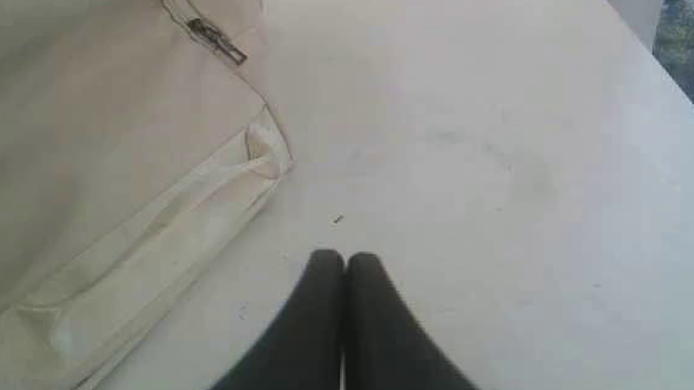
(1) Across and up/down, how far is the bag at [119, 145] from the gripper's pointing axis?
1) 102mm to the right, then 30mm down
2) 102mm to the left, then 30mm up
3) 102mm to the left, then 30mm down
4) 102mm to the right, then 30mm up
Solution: 3
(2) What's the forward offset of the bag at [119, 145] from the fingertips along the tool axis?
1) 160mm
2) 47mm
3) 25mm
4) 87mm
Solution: 1
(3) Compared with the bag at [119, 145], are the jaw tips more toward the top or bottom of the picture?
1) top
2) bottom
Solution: 2
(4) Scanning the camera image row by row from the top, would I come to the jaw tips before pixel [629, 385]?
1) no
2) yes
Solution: 2
